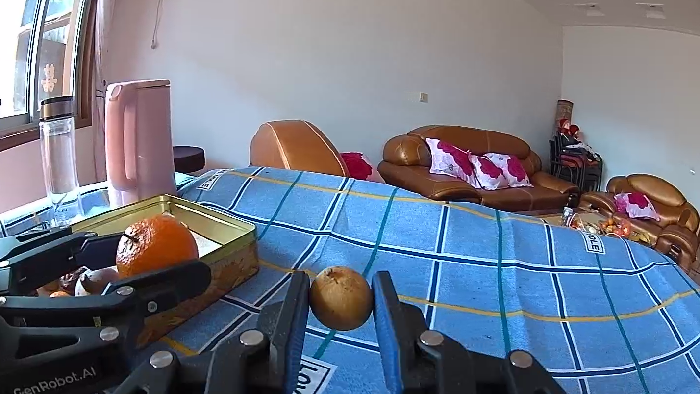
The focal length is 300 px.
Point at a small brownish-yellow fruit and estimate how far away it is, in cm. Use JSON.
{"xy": [340, 295], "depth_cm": 10.6}
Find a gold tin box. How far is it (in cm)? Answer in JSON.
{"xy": [235, 242], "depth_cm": 28.0}
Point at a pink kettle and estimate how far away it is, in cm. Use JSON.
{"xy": [139, 153], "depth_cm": 40.1}
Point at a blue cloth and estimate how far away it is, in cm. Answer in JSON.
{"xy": [564, 290], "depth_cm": 26.3}
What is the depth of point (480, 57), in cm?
278.7
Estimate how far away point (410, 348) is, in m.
0.074
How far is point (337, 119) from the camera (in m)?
2.594
